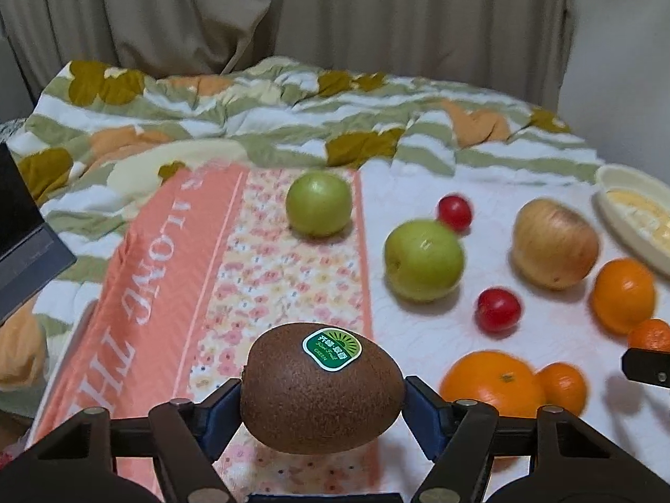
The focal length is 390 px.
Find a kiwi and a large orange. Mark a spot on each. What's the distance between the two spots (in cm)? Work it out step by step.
Kiwi: at (299, 408), depth ≈ 12.3 cm
Large orange: at (623, 299), depth ≈ 21.9 cm
Difference across the image ≈ 22.3 cm
Depth difference = 21.9 − 12.3 = 9.6 cm
Total distance = √(difference across the image² + depth difference²) = √(22.3² + 9.6²) = 24.3 cm
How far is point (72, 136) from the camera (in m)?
0.799
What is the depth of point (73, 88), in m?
0.795
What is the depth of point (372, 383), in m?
0.130
